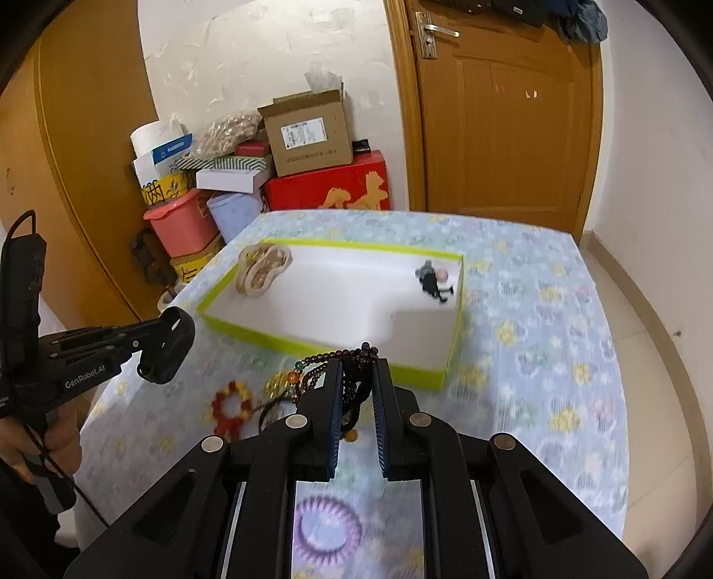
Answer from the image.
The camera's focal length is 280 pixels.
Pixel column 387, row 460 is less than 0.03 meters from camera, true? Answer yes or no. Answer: no
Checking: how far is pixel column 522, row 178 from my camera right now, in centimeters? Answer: It's 88 centimeters away.
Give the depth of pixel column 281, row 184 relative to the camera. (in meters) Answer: Somewhere near 0.80 meters.
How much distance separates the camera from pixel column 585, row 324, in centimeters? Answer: 22 centimeters, roughly.
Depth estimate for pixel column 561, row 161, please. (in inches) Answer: Roughly 31 inches.
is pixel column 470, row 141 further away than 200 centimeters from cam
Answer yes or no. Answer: no
